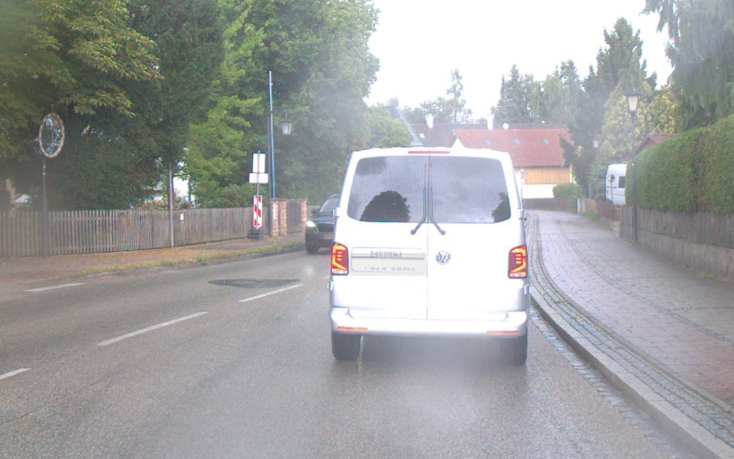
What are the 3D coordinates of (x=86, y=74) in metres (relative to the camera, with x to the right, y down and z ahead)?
(-6.52, -3.42, 22.58)

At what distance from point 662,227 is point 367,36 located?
32769 mm

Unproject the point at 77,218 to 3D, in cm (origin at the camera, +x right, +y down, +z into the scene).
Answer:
(-683, -24, 2305)

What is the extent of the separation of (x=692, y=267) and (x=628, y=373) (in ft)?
37.1

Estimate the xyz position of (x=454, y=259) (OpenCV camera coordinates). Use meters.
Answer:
(0.76, 0.25, 8.55)

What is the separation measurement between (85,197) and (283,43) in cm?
2003

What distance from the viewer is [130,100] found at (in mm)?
24197

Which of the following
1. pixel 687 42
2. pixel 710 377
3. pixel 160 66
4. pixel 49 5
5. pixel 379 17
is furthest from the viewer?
pixel 379 17

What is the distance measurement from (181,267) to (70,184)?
14.7 feet

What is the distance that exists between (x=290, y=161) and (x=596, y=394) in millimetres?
34920

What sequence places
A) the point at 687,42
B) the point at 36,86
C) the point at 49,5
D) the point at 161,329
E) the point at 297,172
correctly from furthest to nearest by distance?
1. the point at 297,172
2. the point at 36,86
3. the point at 687,42
4. the point at 49,5
5. the point at 161,329

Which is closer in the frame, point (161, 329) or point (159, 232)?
point (161, 329)

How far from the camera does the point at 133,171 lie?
80.7 feet

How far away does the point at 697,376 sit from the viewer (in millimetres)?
7898

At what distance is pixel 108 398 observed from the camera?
24.9 ft

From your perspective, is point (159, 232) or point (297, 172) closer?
point (159, 232)

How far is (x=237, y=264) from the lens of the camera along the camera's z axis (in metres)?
22.5

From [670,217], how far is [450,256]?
14.8 meters

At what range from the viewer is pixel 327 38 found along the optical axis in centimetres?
4326

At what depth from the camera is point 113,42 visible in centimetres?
2001

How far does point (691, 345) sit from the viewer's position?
9569 mm

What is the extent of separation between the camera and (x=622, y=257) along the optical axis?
22.4 meters
